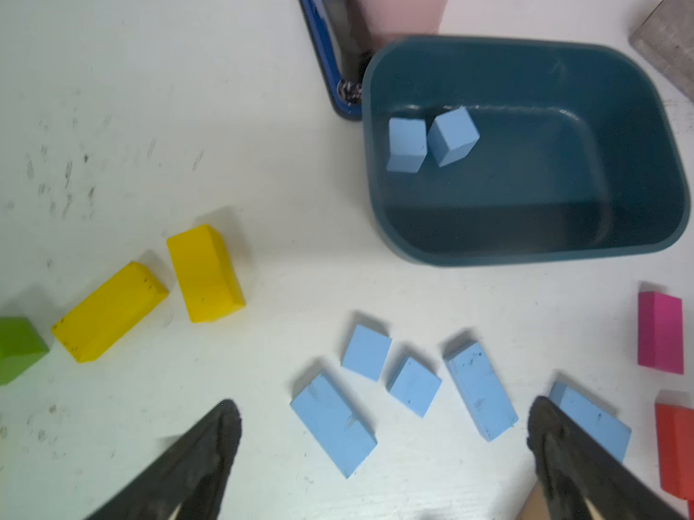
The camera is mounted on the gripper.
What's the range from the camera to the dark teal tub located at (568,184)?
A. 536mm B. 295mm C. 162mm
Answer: B. 295mm
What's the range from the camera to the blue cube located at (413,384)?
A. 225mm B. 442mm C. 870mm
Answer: A. 225mm
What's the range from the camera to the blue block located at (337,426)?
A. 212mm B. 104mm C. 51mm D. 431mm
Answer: A. 212mm
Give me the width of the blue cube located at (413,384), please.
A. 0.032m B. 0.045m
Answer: A. 0.032m
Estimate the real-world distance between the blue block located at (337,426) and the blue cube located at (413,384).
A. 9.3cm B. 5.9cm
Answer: B. 5.9cm
